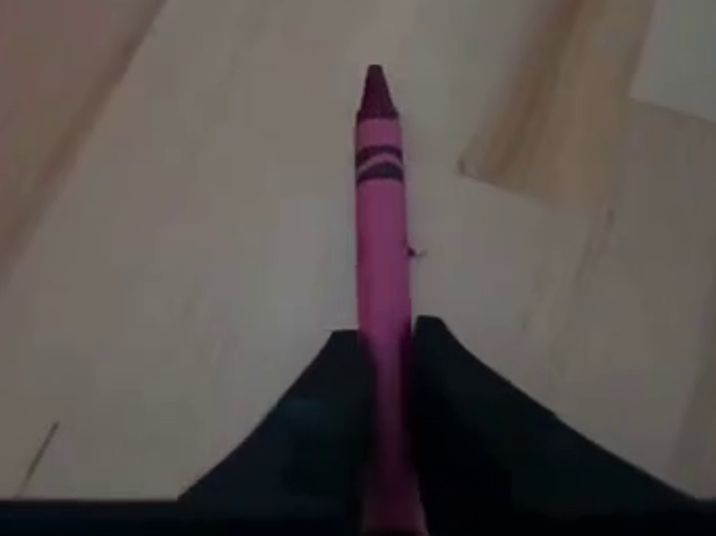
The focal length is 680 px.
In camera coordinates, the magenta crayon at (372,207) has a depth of 103mm.
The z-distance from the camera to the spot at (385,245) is 100mm.
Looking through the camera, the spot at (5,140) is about 113mm away.
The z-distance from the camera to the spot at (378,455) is 91mm.
